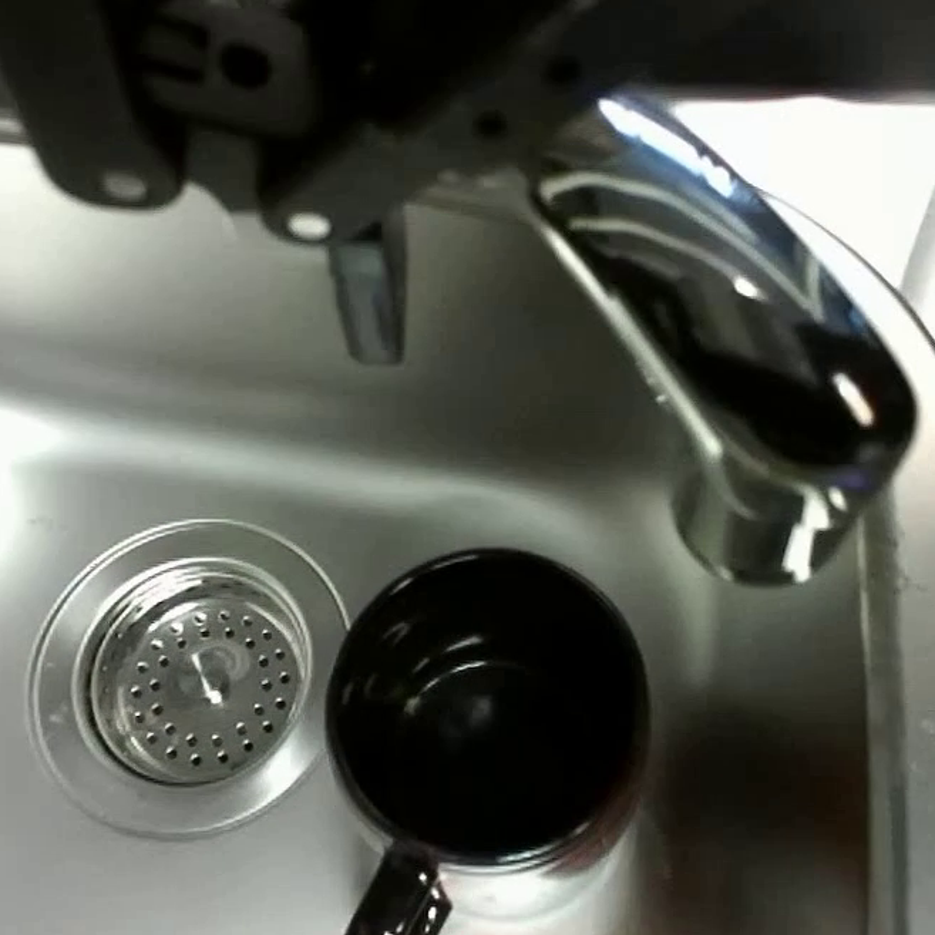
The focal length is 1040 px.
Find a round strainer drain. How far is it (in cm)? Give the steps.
Position in the image: (194, 669)
Edges: (93, 713), (293, 642)
Span in the image = sqrt((293 - 93)^2 + (713 - 642)^2) = 212 px
Real span: about 7.2 cm
Distance from the camera = focal length * real span / span in the image = 1040 * 7.2 / 212 = 35.3 cm
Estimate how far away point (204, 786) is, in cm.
35.7
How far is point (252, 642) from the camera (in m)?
0.37
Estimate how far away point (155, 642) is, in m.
0.37
